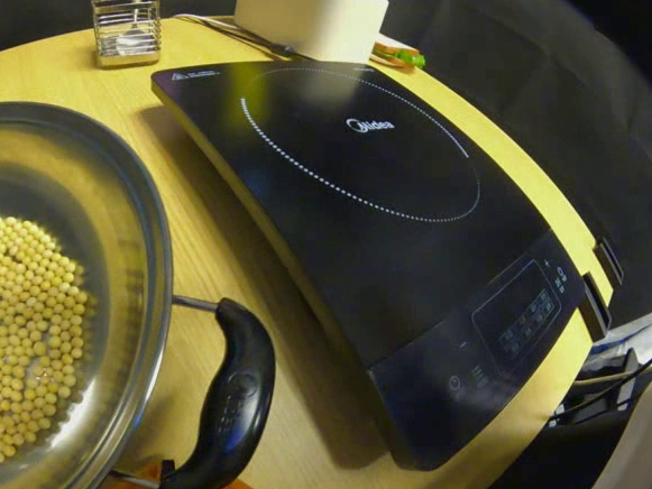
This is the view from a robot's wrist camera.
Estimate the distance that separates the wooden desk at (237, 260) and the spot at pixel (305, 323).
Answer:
roughly 5.9 cm
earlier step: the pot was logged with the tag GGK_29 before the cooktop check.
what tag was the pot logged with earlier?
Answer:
GGK_29
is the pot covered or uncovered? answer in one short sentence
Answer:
the pot is uncovered.
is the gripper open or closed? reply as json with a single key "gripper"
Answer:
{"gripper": "open"}
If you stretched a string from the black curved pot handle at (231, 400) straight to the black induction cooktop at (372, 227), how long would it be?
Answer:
I'd say 14.0 cm.
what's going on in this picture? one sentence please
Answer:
a black midea induction cooktop sits on a light wooden table next to a steel pot holding small round yellowish beans, with a few other items at the back.
